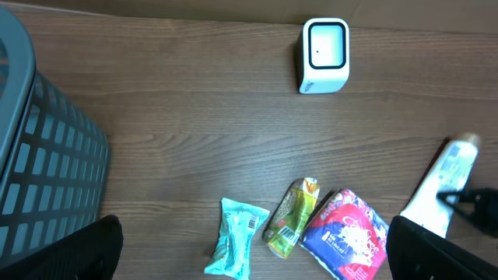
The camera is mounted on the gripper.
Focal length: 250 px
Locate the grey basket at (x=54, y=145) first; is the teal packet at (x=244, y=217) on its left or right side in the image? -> right
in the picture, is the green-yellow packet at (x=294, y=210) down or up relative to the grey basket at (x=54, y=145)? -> down
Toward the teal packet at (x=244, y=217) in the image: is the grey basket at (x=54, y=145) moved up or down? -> down
